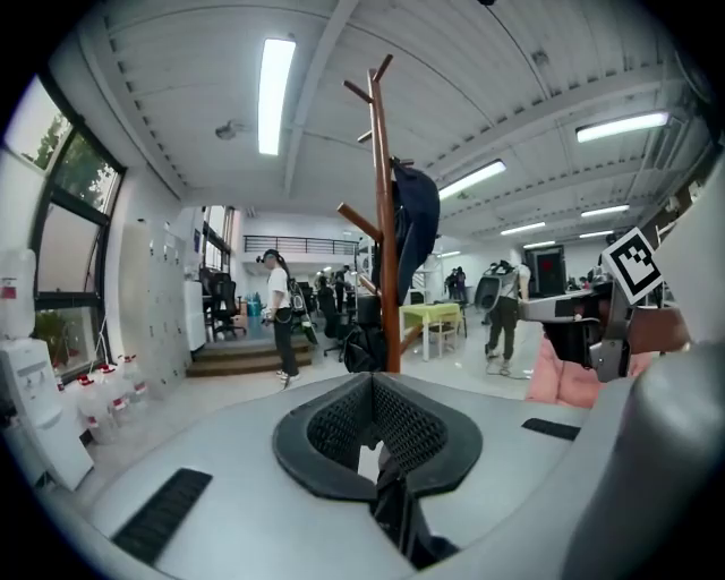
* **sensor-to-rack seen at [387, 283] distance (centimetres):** 29
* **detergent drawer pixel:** not found
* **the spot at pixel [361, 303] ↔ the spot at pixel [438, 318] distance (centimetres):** 223
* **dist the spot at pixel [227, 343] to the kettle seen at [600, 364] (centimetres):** not visible
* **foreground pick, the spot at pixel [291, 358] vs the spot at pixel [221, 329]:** spot at pixel [291, 358]
